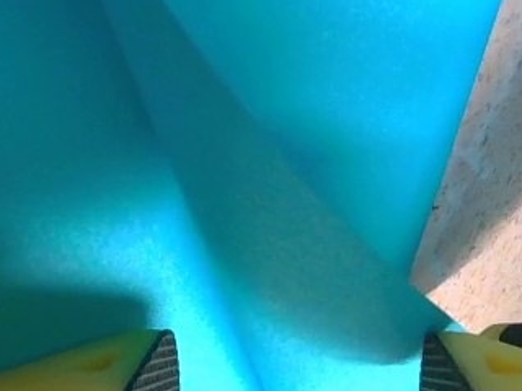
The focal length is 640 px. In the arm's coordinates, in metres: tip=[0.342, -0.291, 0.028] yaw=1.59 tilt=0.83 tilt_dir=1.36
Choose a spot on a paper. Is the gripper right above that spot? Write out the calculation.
Paper: pixel (185, 56)
Where the gripper would land: (247, 319)
Offset right in the image ≈ -0.005 m
Offset up in the image ≈ 0.049 m
Image right, in the arm's axes = (cos(yaw), sin(yaw)) = (cos(1.59), sin(1.59)) = (-0.019, 1.000)
Image up, in the arm's axes = (-sin(yaw), cos(yaw)) = (-1.000, -0.019)
Move = offset right × image right + offset up × image up = -0.005 × (-0.019, 1.000) + 0.049 × (-1.000, -0.019) = (-0.049, -0.006) m
Goal = tip + move = (0.342, -0.291) + (-0.049, -0.006) = (0.293, -0.297) m
Distance to move = √((-0.049)² + (-0.006)²) = 0.049 m
Lined up (within 0.02 m)? 0.049 ≥ 0.02, so no
